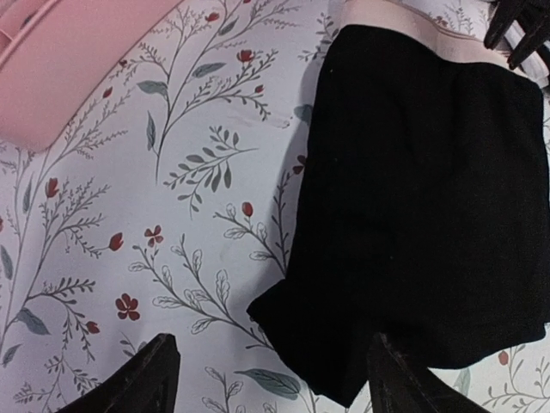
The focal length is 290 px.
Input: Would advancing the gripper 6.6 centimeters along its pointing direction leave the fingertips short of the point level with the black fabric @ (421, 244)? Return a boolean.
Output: False
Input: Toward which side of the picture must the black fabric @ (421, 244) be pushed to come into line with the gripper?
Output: Left
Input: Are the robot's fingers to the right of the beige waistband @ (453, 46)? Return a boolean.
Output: False
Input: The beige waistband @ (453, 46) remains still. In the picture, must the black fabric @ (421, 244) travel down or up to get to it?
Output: Up
